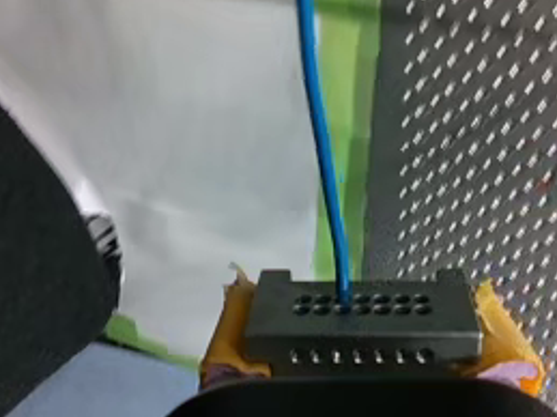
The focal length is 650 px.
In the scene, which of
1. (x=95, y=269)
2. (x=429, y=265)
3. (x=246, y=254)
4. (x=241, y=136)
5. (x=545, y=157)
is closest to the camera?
(x=545, y=157)

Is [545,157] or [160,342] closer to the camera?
[545,157]

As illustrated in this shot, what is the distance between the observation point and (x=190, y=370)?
2.608 ft

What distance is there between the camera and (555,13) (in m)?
0.358

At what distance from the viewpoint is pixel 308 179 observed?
52.5cm

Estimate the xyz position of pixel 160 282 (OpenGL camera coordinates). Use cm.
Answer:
(-13.0, -8.2, -73.4)

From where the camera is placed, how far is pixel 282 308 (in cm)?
12.8

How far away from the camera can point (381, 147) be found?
468 mm

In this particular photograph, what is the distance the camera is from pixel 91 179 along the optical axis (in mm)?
705

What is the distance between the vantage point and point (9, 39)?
623 mm

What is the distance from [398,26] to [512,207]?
14.7cm

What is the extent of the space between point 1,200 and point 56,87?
13.4cm

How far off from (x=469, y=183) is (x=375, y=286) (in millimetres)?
334

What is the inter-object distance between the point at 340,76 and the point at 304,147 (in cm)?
7.5

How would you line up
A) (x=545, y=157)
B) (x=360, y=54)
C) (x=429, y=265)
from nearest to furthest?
(x=545, y=157) → (x=360, y=54) → (x=429, y=265)

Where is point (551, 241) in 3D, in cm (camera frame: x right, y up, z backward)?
(19.2, -2.3, -43.8)

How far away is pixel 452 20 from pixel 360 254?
0.216m

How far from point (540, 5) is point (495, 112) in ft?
0.242

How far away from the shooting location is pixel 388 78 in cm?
43.5

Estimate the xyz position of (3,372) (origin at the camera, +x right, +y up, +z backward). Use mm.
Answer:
(-280, -169, -700)

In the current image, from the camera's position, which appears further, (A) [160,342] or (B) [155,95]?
(A) [160,342]

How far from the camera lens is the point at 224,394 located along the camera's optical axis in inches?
3.51
